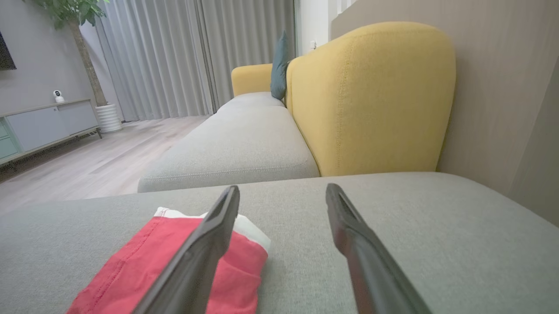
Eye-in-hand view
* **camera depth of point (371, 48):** 0.46 m
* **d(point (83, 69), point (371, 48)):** 3.91 m
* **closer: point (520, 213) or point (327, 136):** point (520, 213)
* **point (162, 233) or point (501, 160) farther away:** point (501, 160)
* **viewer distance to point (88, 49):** 2.93 m
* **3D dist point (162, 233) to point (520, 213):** 0.51 m
